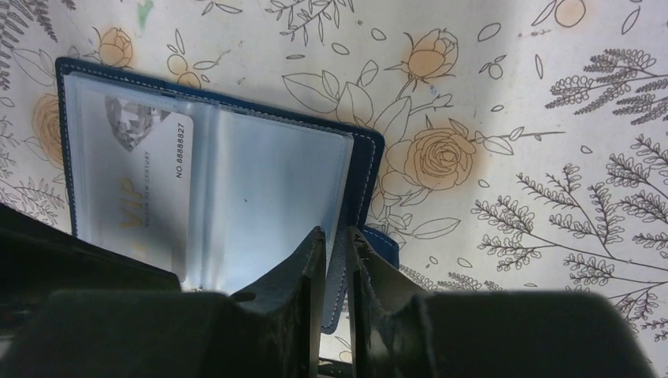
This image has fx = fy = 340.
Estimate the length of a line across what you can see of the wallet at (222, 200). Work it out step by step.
True size ≈ 17.2 cm
Opposite edges: (64, 162), (395, 242)
Apparent size = √((395 - 64)² + (242 - 162)²) = 341 px
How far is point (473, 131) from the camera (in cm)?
13.2
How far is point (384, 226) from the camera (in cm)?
15.3
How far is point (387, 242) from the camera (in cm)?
15.4
